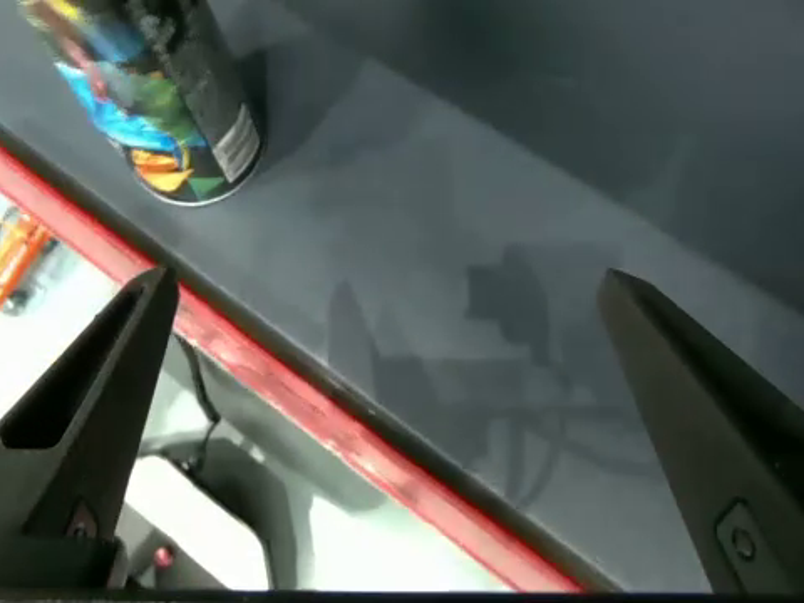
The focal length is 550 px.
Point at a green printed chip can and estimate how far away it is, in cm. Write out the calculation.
Location: (170, 101)
Edge pixels: (89, 116), (222, 38)
Span in the image = √((222 − 89)² + (116 − 38)²) = 154 px
Real span ≈ 6.2 cm
Distance = focal length × real span / span in the image = 550 × 6.2 / 154 = 22.1 cm
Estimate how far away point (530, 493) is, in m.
0.237
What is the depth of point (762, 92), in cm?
27.3
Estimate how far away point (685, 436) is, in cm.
9.1
